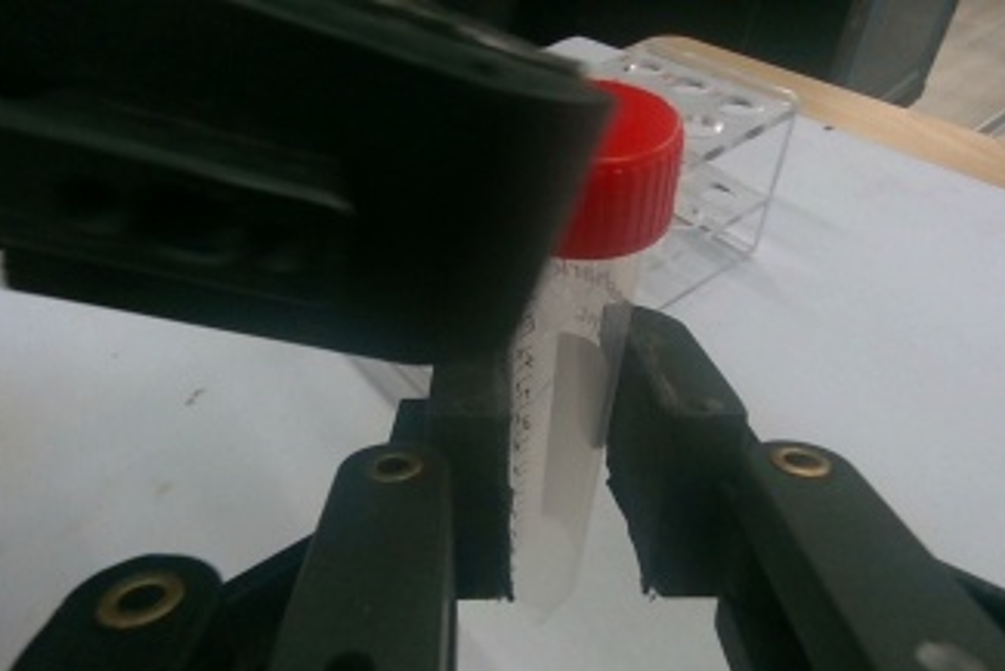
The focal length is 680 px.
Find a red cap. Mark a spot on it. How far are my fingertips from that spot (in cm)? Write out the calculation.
Where the fingertips would meet: pixel (562, 409), depth ≈ 11.2 cm
Red cap: pixel (626, 208), depth ≈ 6.4 cm
Ahead = object depth − fingertip depth = 6.4 − 11.2 = -4.8 cm
Right of the fingertips ≈ 0.2 cm
Down from the fingertips ≈ -2.2 cm
Straight-line distance = √(ahead² + right² + down²) = √((-4.8)² + 0.2² + (-2.2)²) = 5.3 cm
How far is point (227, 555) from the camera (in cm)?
20.5
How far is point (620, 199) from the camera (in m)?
0.063
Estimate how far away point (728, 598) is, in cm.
8.1
